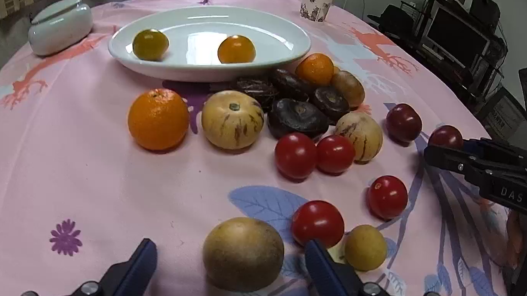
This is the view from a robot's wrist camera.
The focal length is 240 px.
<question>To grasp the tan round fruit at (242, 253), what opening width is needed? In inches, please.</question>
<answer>1.6</answer>
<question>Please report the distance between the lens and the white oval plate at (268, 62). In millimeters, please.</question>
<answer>192</answer>
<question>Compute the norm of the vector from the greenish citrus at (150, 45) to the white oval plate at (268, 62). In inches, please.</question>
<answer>5.4</answer>
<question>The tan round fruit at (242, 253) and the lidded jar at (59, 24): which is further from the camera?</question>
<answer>lidded jar</answer>
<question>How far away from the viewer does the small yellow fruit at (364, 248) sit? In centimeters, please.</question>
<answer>11.4</answer>
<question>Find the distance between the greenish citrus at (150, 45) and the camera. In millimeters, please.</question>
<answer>224</answer>
